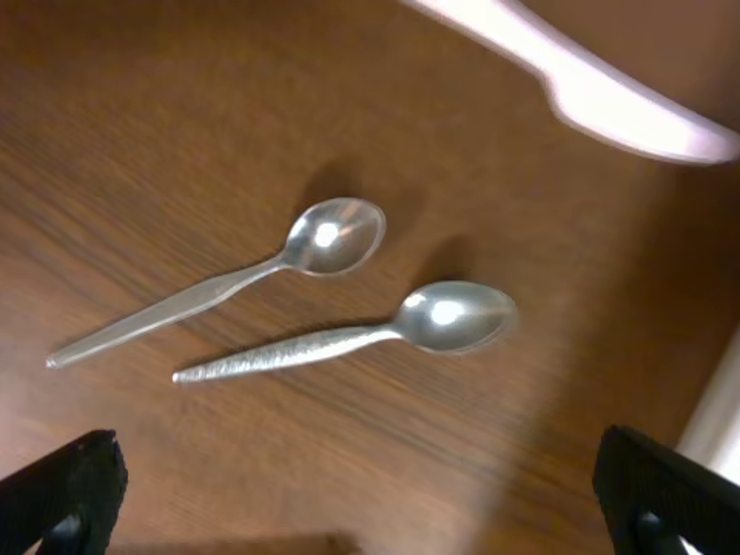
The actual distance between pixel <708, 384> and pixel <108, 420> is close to 24.4 cm.
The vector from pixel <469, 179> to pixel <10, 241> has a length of 17.8 cm.
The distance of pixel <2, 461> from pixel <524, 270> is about 21.9 cm.
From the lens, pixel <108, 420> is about 19.3 cm away.
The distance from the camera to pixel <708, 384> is 20.9 cm.
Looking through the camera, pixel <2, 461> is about 19.1 cm away.
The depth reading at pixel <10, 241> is 18.7 cm.
